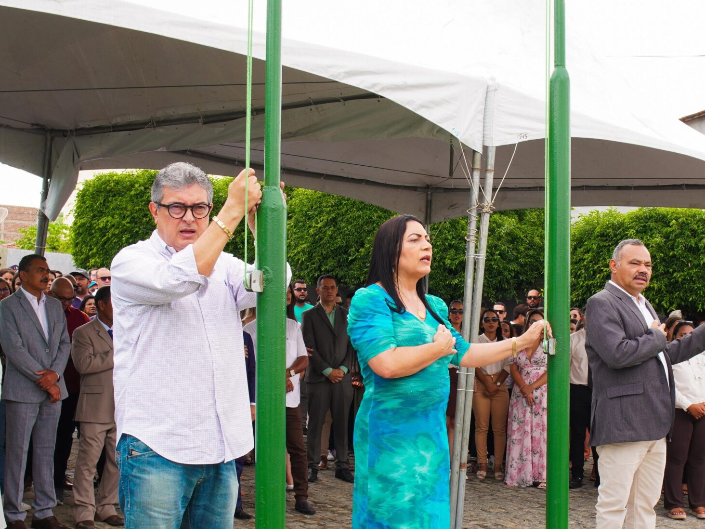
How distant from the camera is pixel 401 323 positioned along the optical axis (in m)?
3.82

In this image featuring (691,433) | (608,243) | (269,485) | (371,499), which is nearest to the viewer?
(269,485)

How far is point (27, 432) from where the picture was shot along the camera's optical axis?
7316mm

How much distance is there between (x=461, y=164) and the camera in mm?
10476

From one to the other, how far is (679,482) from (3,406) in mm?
5817

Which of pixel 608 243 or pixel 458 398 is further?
pixel 608 243

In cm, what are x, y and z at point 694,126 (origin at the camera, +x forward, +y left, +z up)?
(2638, -895, 363)

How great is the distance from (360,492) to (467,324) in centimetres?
251

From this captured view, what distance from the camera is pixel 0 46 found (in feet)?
25.2

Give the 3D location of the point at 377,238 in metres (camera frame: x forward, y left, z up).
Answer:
(3.89, -0.10, 0.10)

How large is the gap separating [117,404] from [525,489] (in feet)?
26.0

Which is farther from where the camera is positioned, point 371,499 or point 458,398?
point 458,398

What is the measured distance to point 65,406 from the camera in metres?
8.52

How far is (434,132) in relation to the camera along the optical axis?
6.83 meters

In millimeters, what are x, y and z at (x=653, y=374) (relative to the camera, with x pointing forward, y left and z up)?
(5089, -1529, -555)

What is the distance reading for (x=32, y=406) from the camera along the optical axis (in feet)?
24.2

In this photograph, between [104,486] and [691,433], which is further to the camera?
[691,433]

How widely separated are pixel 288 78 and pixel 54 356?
2.59 m

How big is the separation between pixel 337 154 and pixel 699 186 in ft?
11.9

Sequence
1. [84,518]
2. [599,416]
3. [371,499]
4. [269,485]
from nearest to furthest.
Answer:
[269,485]
[371,499]
[599,416]
[84,518]

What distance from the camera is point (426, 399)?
3.79 meters

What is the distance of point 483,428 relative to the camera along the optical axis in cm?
1132

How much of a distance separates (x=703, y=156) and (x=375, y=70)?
3157mm
